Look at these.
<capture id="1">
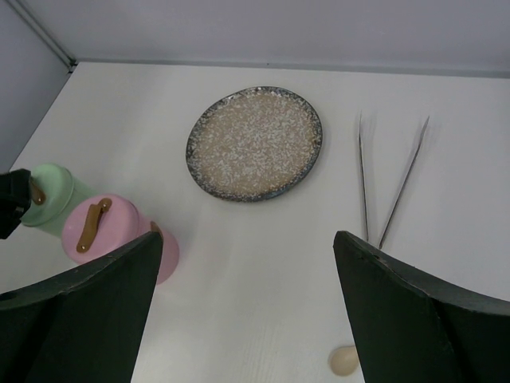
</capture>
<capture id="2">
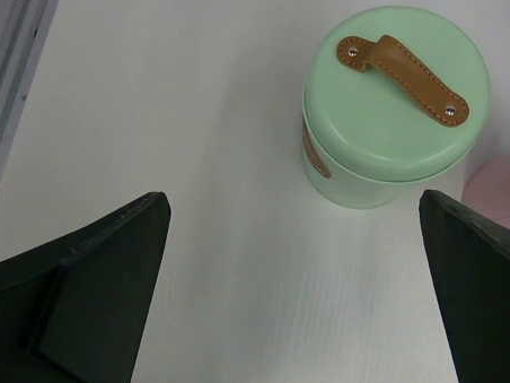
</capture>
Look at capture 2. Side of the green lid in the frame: right.
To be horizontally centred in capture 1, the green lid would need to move right.
